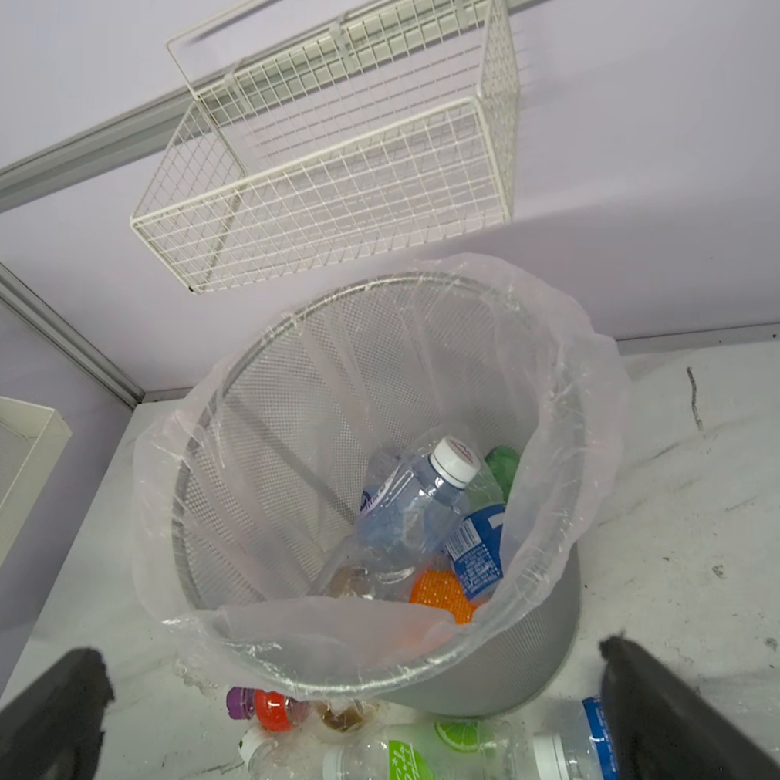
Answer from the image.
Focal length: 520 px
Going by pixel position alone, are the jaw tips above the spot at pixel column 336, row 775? Yes.
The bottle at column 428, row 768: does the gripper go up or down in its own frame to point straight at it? In gripper coordinates, the vertical direction toward the bottle at column 428, row 768 is down.
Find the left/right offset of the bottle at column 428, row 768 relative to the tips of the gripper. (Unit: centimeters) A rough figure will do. That's 7 cm to the right.
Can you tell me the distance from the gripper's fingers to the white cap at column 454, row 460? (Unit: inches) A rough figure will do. roughly 11 in
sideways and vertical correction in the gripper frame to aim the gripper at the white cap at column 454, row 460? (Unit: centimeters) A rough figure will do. Move the gripper 8 cm to the right and 13 cm down.
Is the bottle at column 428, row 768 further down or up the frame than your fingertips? The bottle at column 428, row 768 is further down in the frame.
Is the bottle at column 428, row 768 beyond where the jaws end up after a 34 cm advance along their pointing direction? No.
